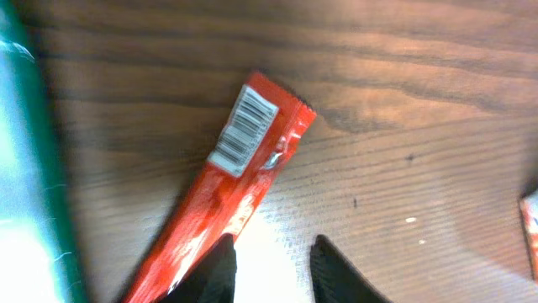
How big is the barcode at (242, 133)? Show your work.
Physical size ≈ 3.2 cm
Opposite edges: (225, 170), (261, 97)
Size in pixels = sqrt((261 - 225)^2 + (170 - 97)^2) = 81 px
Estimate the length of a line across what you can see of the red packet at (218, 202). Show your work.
Physical size ≈ 2.8 cm
Opposite edges: (191, 186), (247, 219)
Size in pixels = sqrt((247 - 191)^2 + (219 - 186)^2) = 65 px
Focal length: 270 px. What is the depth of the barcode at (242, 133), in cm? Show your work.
Distance = focal length * physical size / size in pixels = 270 * 3.2 / 81 = 10.7 cm
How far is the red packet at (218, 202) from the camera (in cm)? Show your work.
Distance = focal length * physical size / size in pixels = 270 * 2.8 / 65 = 11.6 cm
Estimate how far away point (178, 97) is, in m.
0.109
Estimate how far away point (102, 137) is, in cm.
10.5
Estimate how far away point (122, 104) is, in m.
0.105
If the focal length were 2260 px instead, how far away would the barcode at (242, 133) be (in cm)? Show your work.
Distance = focal length * physical size / size in pixels = 2260 * 3.2 / 81 = 89.3 cm
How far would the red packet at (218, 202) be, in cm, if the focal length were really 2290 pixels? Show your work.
Distance = focal length * physical size / size in pixels = 2290 * 2.8 / 65 = 98.6 cm
